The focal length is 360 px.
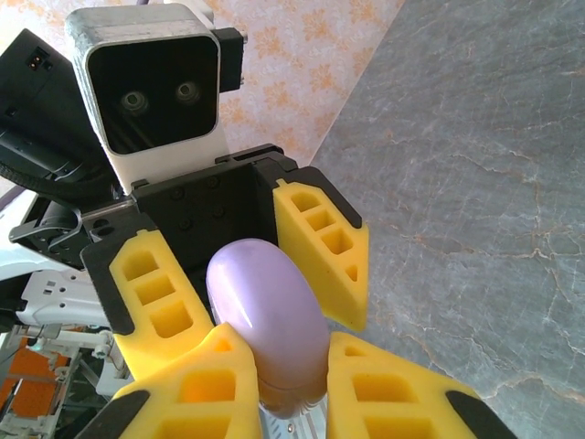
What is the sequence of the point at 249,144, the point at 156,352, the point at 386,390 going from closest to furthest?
the point at 386,390 → the point at 156,352 → the point at 249,144

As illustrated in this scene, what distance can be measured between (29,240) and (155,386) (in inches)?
9.59

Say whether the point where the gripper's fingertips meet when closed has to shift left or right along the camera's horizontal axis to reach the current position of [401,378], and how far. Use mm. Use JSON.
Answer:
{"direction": "right", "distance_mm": 20}

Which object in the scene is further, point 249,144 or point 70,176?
point 249,144

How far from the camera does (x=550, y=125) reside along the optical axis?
31.2 cm

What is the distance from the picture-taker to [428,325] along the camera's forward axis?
34.5 cm

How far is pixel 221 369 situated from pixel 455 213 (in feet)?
1.130

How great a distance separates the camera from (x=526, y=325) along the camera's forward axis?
273mm

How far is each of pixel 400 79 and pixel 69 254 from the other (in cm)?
48.2

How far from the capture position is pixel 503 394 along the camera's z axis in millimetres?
269

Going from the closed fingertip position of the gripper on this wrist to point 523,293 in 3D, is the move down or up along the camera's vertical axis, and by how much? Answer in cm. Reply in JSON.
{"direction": "down", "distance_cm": 2.6}

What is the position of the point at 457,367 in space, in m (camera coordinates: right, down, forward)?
(0.140, 0.130, 0.307)

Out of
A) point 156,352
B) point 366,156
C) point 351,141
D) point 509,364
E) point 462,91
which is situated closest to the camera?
point 156,352

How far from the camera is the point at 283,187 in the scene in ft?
0.491

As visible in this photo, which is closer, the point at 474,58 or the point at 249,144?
the point at 474,58

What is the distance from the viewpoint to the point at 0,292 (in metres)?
0.378

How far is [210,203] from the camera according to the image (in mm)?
156

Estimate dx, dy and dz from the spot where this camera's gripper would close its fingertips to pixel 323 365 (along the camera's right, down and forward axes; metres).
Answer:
(0.006, -0.002, -0.015)

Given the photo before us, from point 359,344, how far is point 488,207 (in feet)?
1.004

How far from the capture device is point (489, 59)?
39.8 cm

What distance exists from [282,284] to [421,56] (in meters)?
0.522

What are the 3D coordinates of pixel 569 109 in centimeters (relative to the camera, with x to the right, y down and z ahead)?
(23.4, -9.2, 30.3)

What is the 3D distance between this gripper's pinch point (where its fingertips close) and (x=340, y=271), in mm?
39

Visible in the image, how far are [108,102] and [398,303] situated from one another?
1.141 feet

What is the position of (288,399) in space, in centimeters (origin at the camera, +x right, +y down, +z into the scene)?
(-0.2, 4.1, 7.9)

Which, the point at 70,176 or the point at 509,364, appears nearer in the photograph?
the point at 70,176

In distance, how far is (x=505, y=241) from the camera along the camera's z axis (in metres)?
0.310
